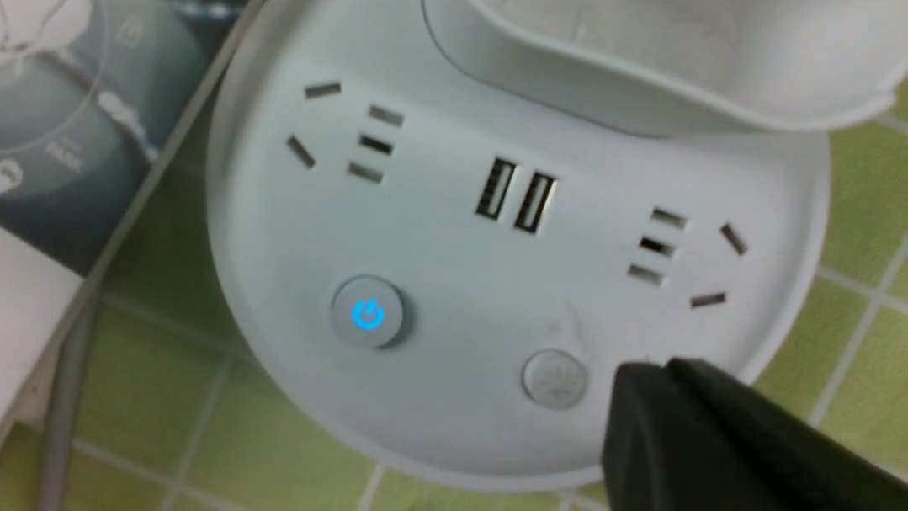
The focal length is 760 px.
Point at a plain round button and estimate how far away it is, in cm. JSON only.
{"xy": [555, 380], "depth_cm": 18.9}
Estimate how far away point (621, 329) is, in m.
0.187
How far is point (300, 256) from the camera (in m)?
0.187
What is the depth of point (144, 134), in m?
0.157
